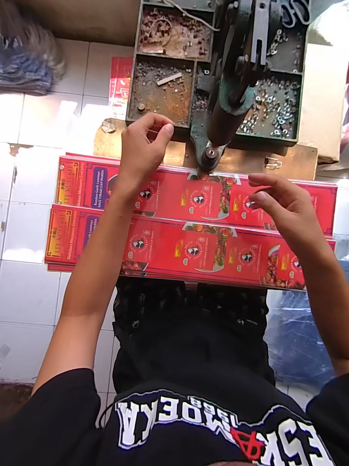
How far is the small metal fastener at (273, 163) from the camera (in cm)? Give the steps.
Edge pixels: (264, 163), (282, 163)
Actual size ≈ 3.8 cm
Size in pixels = 282 - 264 = 18 px
Focal length ≈ 210 px
Depth = focal length * actual size / size in pixels = 210 * 3.8 / 18 = 44.3 cm
